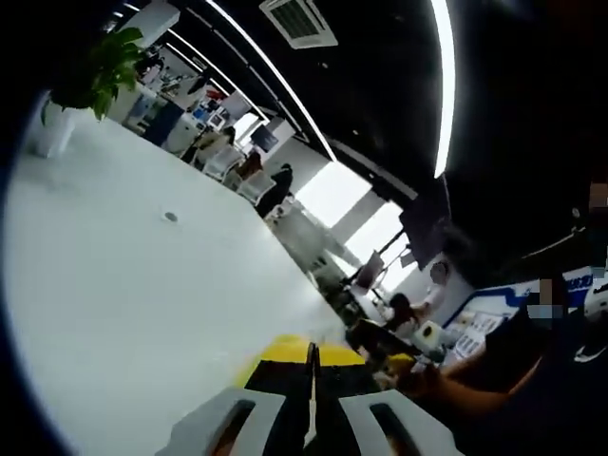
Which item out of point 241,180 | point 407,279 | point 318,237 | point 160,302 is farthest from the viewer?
point 407,279

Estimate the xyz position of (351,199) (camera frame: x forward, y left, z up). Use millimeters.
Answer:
(5348, -996, 1331)

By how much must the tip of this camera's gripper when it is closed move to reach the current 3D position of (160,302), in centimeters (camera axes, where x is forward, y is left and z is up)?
(12.2, 24.8, -3.7)

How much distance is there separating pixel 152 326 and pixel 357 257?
486.9cm

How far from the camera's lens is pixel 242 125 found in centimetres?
566.8

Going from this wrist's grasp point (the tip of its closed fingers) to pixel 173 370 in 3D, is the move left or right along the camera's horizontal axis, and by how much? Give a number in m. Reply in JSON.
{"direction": "left", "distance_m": 0.186}

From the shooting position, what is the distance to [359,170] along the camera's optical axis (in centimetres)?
530.2

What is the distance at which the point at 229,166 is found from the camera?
2584 millimetres

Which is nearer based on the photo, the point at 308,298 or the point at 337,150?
the point at 308,298

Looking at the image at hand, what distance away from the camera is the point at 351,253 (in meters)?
4.881

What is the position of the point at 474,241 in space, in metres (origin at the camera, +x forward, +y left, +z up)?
(3.042, -3.148, 0.135)

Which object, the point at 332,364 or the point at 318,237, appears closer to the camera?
the point at 332,364

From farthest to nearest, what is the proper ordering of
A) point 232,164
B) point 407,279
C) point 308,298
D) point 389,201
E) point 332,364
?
1. point 389,201
2. point 407,279
3. point 232,164
4. point 308,298
5. point 332,364

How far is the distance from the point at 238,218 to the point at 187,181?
11.65 inches

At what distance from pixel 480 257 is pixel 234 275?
449.1 centimetres

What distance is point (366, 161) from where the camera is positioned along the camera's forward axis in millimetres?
4328

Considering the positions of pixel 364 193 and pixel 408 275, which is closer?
pixel 408 275

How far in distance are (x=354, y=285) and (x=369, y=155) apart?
4.044 m

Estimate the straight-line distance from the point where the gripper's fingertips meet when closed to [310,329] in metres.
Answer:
0.510

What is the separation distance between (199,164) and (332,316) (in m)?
2.585

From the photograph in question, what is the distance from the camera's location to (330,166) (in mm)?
5732

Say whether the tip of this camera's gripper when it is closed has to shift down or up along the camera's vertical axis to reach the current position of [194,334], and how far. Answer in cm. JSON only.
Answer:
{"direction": "down", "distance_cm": 8.9}

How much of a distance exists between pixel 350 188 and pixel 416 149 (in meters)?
2.789

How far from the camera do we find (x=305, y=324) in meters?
0.597

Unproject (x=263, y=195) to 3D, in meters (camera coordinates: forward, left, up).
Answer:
(3.432, 0.912, 0.954)

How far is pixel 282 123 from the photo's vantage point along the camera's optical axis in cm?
536.1

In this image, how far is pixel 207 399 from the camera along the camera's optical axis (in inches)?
7.31
